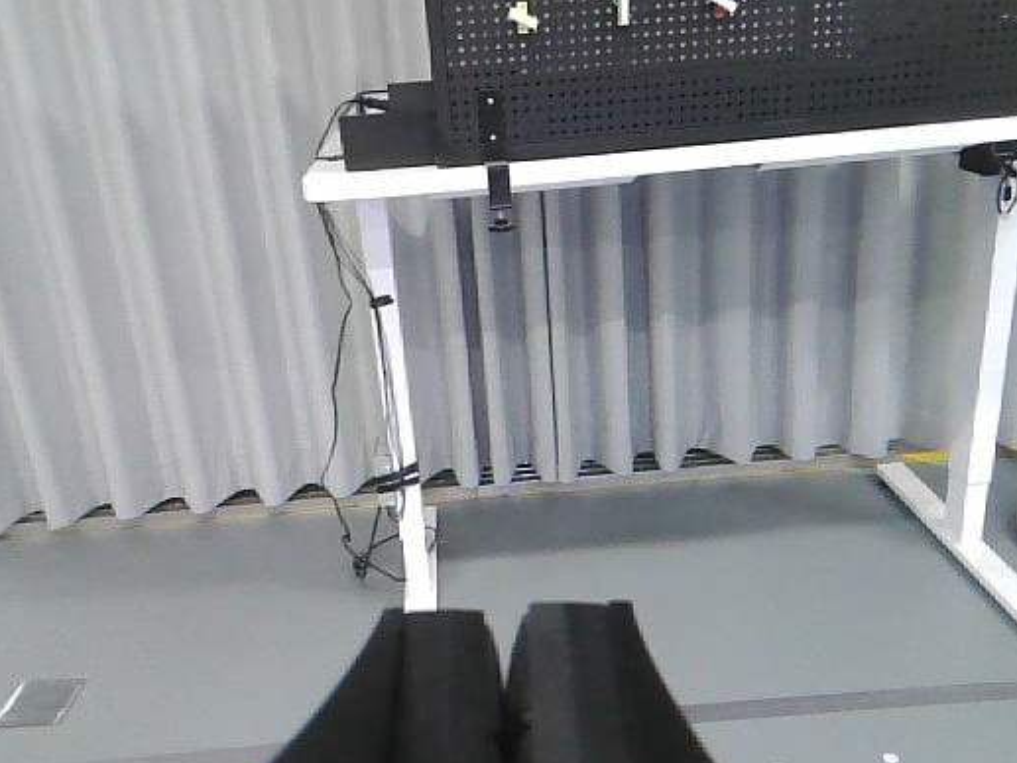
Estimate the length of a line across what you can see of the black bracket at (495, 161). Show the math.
Physical size ≈ 17.9 cm
Edge pixels: (489, 90), (502, 231)
Size in pixels = √((502 - 489)² + (231 - 90)²) = 142 px
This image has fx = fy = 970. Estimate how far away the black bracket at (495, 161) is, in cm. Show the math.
Distance from the camera = focal length · physical size / size in pixels = 970 · 17.9 / 142 = 122.3 cm
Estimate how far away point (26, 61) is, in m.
1.86
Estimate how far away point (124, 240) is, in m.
2.00
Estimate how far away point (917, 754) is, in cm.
139.2
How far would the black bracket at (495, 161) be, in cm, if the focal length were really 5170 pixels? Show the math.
Distance from the camera = focal length · physical size / size in pixels = 5170 · 17.9 / 142 = 651.7 cm
